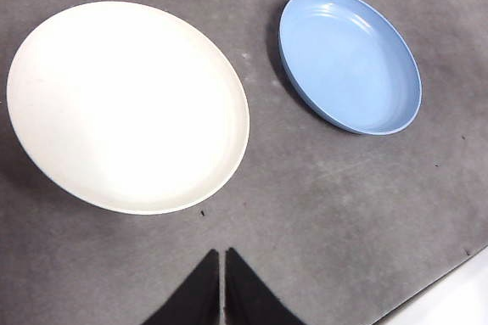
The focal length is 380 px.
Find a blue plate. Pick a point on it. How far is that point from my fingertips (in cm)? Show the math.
Where the fingertips would meet: at (225, 260), depth ≈ 12.3 cm
Blue plate: at (350, 58), depth ≈ 48.4 cm
Ahead = object depth - fingertip depth = 48.4 - 12.3 = 36.1 cm
Right of the fingertips ≈ 15.9 cm
Down from the fingertips ≈ -16.6 cm
Distance = √(ahead² + right² + down²) = √(36.1² + 15.9² + (-16.6)²) = 42.8 cm
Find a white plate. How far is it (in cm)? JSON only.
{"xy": [127, 106], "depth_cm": 35.0}
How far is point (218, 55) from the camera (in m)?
0.382
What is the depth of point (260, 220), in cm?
35.9
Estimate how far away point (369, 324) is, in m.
0.362
